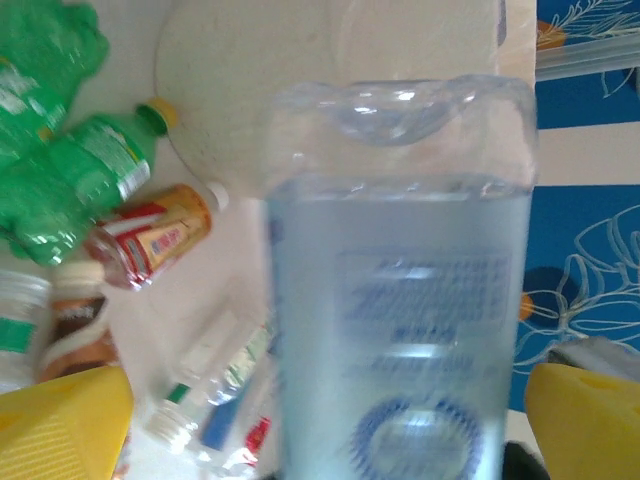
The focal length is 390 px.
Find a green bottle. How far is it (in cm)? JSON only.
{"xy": [56, 190], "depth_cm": 25.4}
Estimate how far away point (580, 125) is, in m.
0.713
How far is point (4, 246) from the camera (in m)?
0.268
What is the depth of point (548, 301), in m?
0.703
